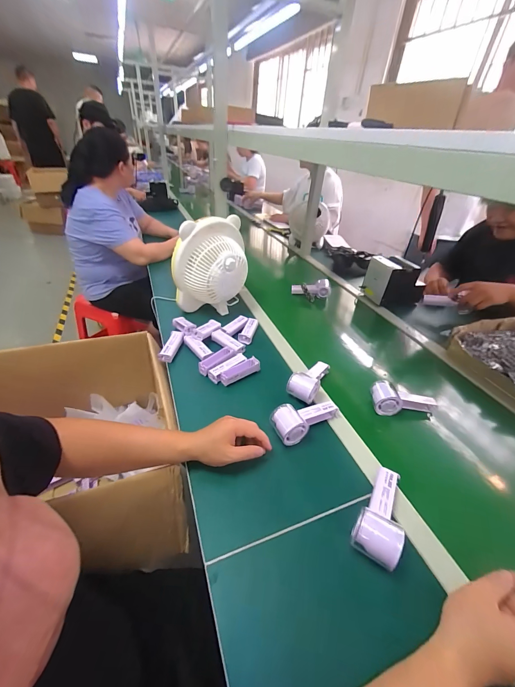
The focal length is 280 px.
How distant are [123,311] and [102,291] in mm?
136

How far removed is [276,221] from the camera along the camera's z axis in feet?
6.587

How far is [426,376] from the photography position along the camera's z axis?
4.289 ft

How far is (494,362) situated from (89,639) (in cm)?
97.4

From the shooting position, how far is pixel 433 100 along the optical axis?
0.495 m

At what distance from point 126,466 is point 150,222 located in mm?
1446

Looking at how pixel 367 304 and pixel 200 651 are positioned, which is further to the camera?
pixel 367 304

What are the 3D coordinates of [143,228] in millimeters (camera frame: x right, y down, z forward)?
(-626, -626, 1556)

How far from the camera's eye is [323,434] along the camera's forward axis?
58.2 cm

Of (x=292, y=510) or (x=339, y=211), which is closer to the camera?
(x=292, y=510)

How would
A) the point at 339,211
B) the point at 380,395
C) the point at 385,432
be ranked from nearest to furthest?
the point at 380,395 < the point at 385,432 < the point at 339,211

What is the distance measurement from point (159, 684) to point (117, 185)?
158.4cm

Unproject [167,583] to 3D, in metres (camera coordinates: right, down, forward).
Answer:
(-0.154, 0.410, 0.482)

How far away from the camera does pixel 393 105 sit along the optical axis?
540mm

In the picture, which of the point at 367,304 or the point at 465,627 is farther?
the point at 367,304

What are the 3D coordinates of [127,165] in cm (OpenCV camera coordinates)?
(-57.8, -79.2, 126.7)

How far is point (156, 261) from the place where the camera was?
1255 millimetres

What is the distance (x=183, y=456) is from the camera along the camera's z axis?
48.1cm

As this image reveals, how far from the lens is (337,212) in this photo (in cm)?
183.6

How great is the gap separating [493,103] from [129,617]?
1030 millimetres

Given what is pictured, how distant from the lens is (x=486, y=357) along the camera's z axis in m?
0.747

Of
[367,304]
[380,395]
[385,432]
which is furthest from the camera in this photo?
[385,432]

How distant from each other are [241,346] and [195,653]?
0.571 metres
